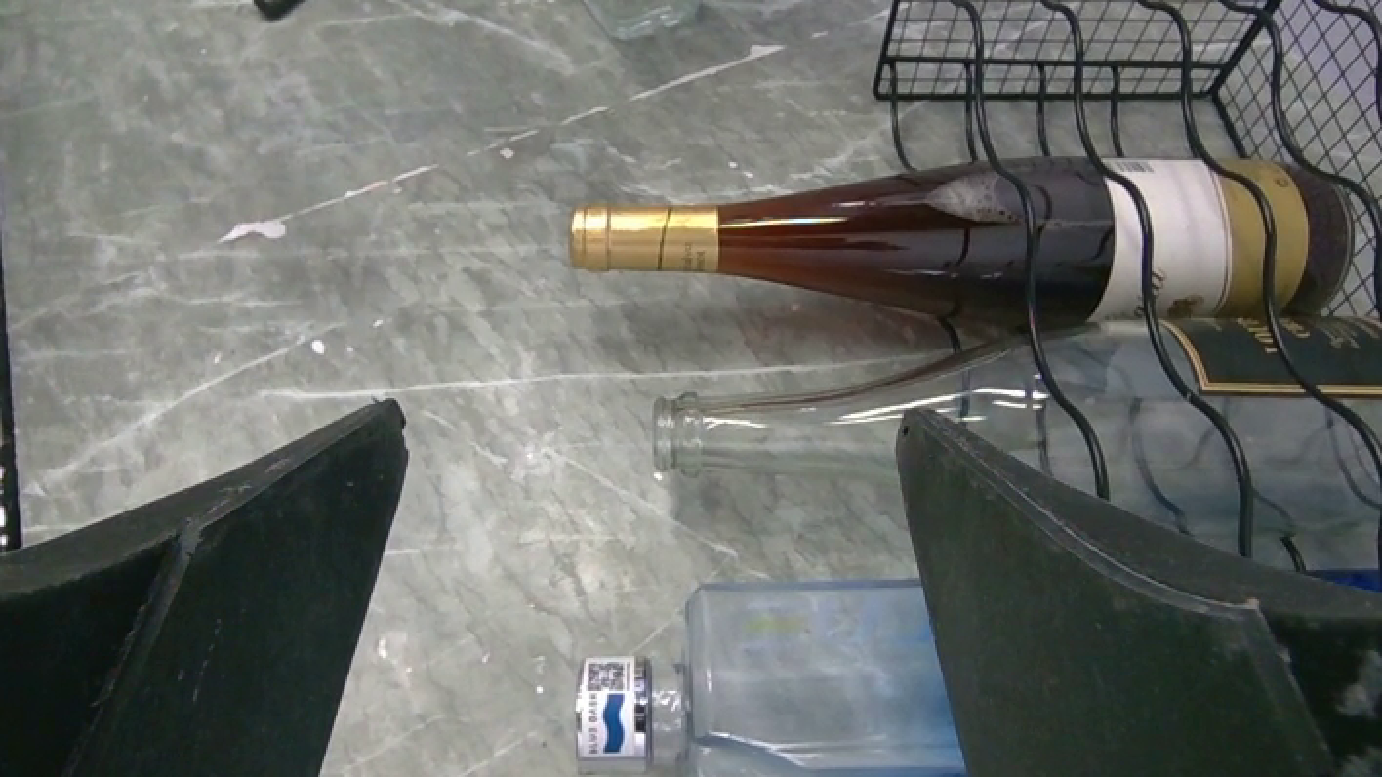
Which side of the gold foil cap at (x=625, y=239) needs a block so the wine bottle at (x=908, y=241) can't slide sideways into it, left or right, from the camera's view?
right

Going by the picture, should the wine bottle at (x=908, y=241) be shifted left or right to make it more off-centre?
right

